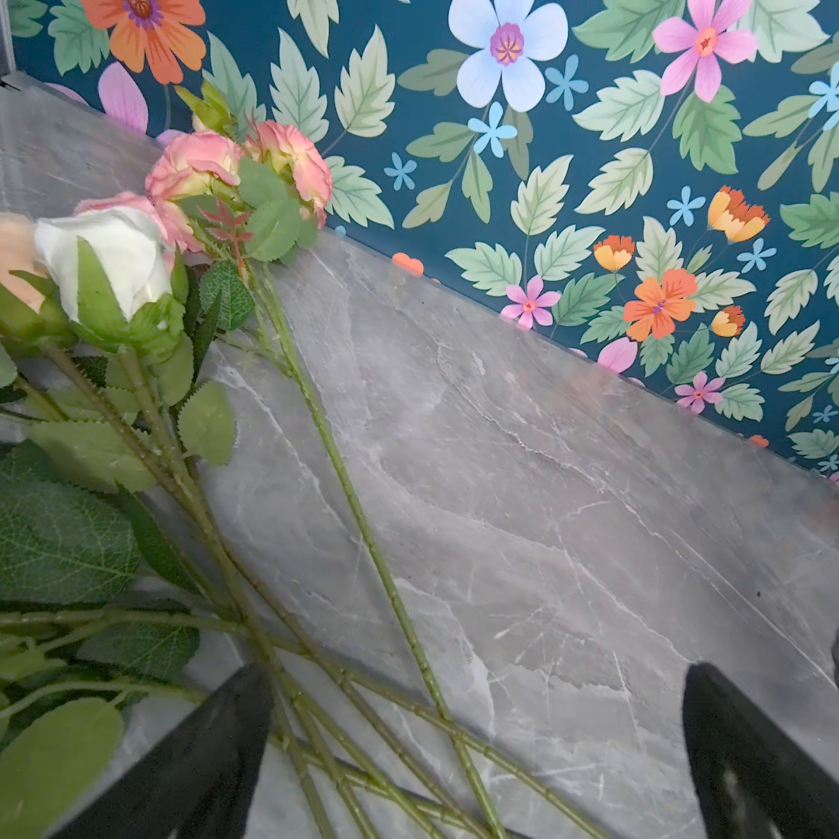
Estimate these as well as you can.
1. Operator question: is the stem at [273, 304] on the right of the gripper? Return a boolean.
False
2. From the fingertips, how far forward (along the gripper axis) is the stem at [273, 304]?
Approx. 23.7 centimeters.
3. Measure how far the stem at [273, 304] sits above or below the gripper's centerline in the wrist view.
Up 1.6 centimeters.
